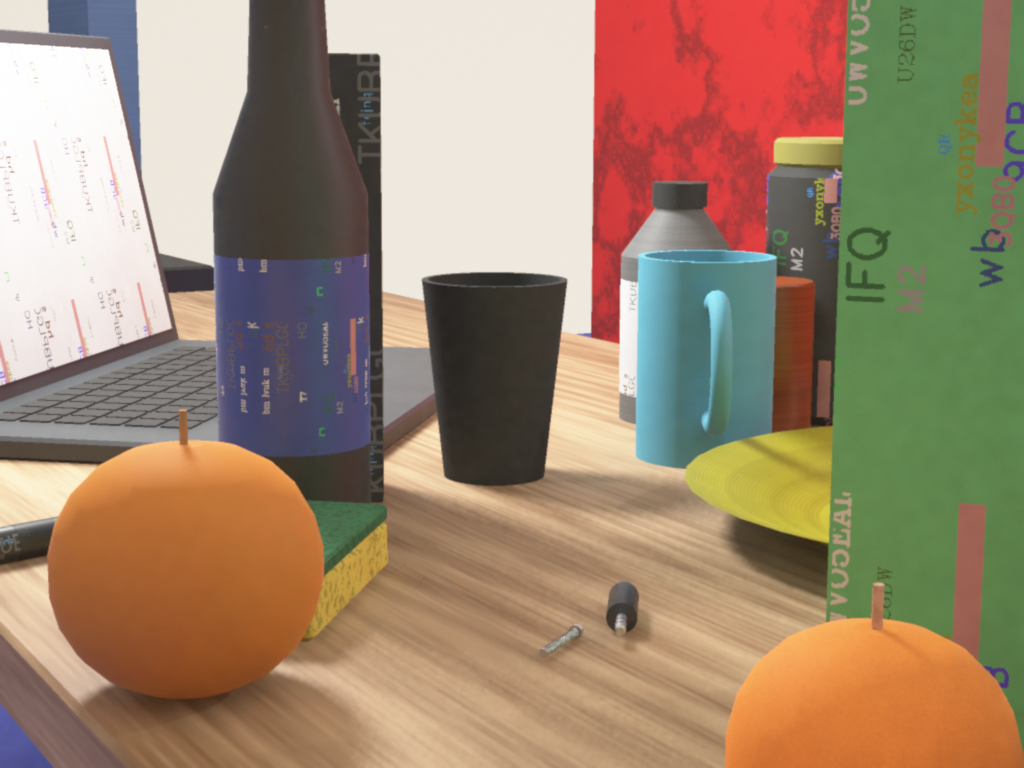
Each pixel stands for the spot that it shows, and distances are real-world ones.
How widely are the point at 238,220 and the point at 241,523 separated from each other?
19.4 cm

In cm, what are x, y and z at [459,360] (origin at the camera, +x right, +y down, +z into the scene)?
(-2.4, -1.1, 77.1)

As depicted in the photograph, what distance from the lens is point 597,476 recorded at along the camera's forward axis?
2.635 feet

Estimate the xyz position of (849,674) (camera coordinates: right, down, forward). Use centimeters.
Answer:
(7.1, 6.1, 36.2)

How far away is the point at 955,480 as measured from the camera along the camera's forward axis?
453mm

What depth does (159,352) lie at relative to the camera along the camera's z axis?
3.624 feet

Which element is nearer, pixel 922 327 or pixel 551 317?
pixel 922 327

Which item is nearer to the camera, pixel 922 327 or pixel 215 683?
pixel 922 327

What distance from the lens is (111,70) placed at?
1.133 metres

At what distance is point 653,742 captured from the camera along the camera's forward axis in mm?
472

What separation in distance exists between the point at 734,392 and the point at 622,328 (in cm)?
13.6

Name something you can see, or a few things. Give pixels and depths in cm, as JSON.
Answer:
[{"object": "cup", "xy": [494, 371], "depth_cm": 76.8}, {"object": "laptop", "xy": [102, 276], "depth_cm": 106.8}]

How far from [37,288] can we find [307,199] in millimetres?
399

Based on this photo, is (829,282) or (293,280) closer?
(293,280)

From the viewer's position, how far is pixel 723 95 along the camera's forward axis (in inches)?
61.80

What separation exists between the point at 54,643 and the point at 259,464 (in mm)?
111

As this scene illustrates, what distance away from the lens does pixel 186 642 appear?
1.552 ft

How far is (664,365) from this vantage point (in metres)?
0.818
